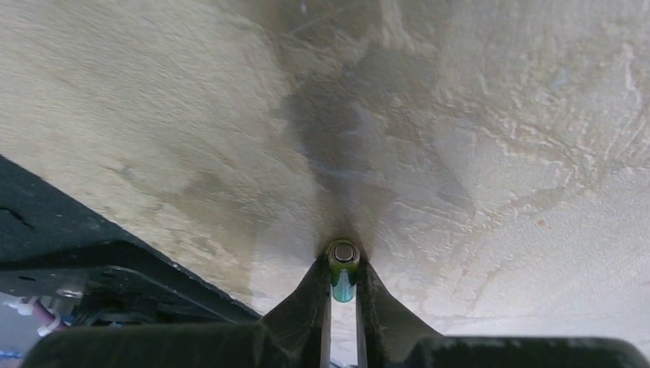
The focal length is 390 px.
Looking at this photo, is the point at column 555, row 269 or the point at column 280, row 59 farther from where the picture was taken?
the point at column 555, row 269
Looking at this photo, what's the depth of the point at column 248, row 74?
Around 71 mm.
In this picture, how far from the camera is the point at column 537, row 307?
It's roughly 184 mm from the lens.
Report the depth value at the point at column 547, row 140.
I'd say 78 mm.
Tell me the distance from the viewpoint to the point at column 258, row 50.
Around 66 mm.
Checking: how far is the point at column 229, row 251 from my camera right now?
That's 147 mm.
